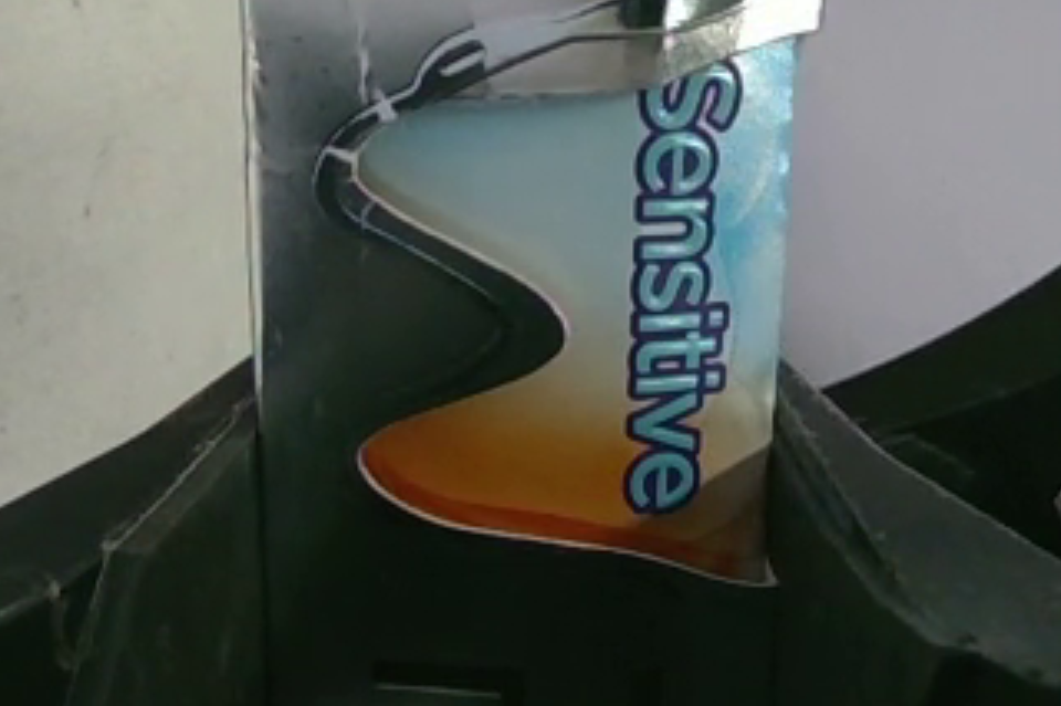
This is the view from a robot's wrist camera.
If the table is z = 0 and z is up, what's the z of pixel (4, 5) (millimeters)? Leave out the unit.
0
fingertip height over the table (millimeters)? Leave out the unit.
205
